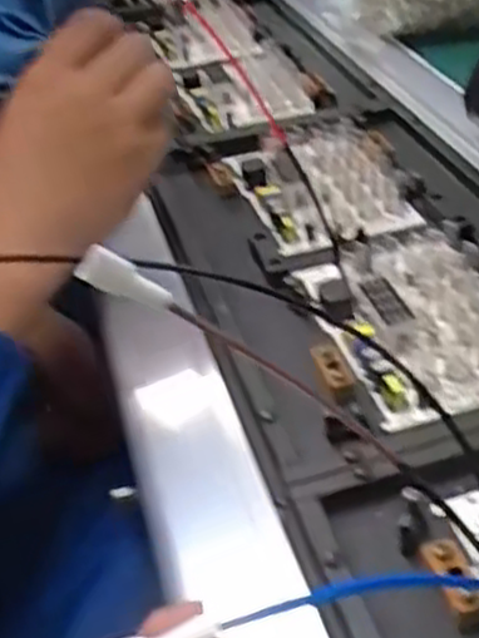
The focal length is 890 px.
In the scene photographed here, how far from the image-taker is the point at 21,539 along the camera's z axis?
555 mm

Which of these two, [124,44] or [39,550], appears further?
[39,550]

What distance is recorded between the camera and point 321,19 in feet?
2.649

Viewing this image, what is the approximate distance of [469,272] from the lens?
45.4cm

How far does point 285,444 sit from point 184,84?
0.450 metres

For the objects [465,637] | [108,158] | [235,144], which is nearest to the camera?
[465,637]

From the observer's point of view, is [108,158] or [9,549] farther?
[9,549]

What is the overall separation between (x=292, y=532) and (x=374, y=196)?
26.5 cm

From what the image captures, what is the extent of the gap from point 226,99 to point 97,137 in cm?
28.2

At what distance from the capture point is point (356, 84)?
0.684 metres

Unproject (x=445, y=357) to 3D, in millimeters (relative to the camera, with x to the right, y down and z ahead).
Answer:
(99, 19, 421)

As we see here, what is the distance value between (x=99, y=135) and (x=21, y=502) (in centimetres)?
23.1

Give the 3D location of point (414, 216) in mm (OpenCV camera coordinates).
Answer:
(107, -63, 534)

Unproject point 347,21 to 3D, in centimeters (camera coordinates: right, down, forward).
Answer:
(9.5, -26.1, 77.1)

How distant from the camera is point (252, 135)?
637 mm

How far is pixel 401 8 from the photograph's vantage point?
0.747 metres

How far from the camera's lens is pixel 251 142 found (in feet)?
2.069

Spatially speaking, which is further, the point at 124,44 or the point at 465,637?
the point at 124,44

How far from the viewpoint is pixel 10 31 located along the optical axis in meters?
0.838

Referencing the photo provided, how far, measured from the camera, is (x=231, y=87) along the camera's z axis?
2.335 ft

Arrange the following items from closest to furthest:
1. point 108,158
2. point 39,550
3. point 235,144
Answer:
point 108,158
point 39,550
point 235,144

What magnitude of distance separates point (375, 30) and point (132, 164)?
14.60 inches

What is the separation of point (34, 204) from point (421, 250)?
8.17 inches
